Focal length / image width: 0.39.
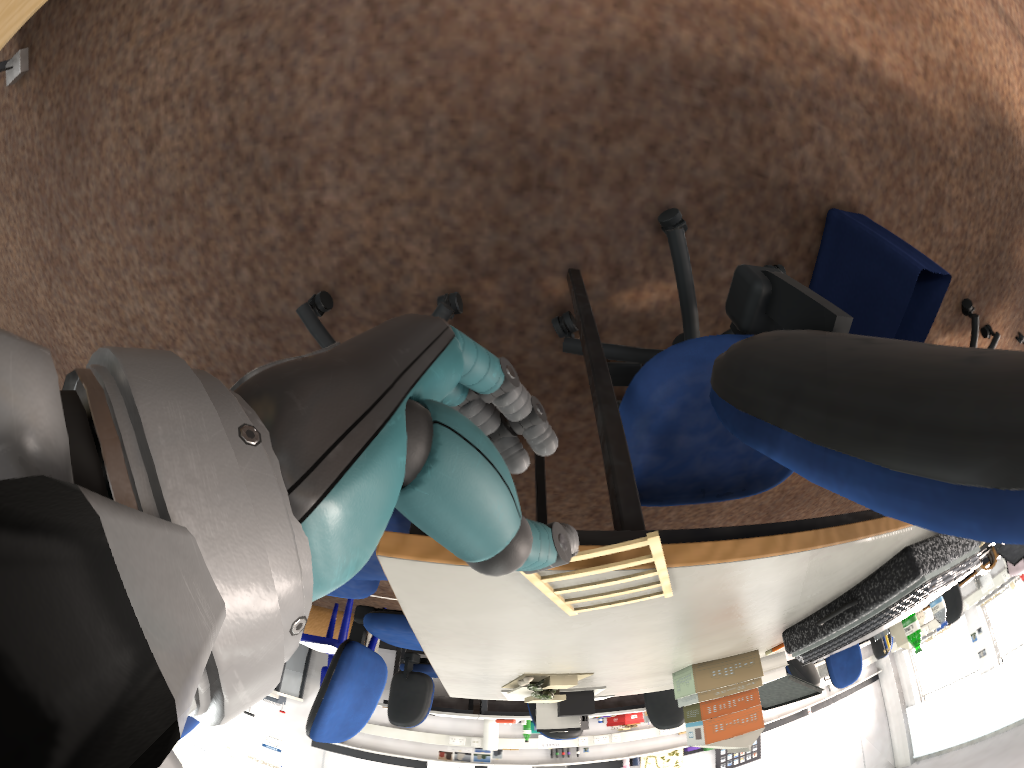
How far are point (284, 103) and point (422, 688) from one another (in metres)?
3.242

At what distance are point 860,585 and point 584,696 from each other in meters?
0.812

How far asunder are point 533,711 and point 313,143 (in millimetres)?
3047

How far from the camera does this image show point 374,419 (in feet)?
0.241

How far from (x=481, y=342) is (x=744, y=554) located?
799mm

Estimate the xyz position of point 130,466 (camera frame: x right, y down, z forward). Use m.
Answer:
(-0.043, 0.009, 0.030)

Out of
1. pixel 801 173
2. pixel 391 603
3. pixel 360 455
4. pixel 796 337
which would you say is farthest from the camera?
pixel 391 603

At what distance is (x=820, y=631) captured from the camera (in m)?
0.485

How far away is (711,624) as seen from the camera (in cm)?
45.1

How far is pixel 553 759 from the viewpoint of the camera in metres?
2.525

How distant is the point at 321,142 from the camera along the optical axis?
66.4 cm

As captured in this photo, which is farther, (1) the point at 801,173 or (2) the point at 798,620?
(1) the point at 801,173

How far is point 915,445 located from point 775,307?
1.398ft

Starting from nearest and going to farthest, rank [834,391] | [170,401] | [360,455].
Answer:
[170,401], [360,455], [834,391]

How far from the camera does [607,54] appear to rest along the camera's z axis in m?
0.555

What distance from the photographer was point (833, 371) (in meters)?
0.234

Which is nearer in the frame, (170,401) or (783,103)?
(170,401)

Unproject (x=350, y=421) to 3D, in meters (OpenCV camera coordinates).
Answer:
(-0.029, 0.007, 0.069)

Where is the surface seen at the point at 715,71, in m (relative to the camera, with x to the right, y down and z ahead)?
(0.401, -0.616, 0.548)

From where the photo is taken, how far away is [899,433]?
0.494 ft

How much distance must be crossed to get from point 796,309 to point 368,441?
0.573 meters

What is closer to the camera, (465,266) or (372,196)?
(372,196)

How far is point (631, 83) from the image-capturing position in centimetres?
59.0
